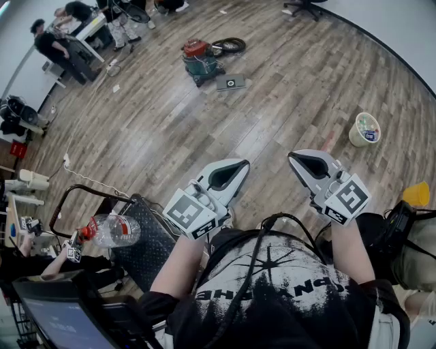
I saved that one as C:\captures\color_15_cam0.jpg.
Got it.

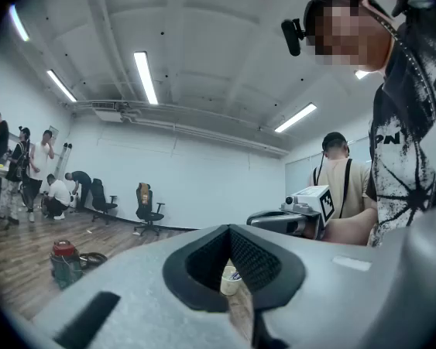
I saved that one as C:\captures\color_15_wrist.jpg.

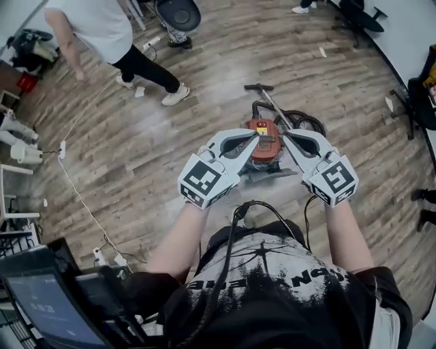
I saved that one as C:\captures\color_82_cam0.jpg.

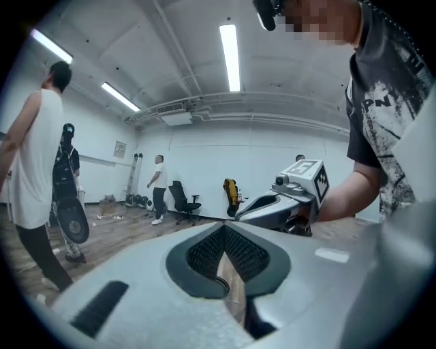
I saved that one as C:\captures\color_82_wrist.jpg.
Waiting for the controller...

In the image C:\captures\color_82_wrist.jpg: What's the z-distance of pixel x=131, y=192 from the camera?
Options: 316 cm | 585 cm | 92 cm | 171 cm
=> 316 cm
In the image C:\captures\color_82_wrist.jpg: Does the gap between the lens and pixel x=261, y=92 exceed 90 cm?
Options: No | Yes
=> Yes
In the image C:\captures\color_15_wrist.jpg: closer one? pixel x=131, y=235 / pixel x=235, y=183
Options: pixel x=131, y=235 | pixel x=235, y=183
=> pixel x=131, y=235
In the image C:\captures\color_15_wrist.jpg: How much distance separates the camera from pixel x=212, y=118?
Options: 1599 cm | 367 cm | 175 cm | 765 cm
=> 367 cm
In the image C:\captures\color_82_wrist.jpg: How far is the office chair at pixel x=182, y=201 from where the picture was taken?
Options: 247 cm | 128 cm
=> 247 cm
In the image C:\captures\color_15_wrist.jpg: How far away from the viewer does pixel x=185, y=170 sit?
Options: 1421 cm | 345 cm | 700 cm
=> 345 cm
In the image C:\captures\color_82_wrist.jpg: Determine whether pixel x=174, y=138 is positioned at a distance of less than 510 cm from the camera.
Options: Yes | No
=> Yes
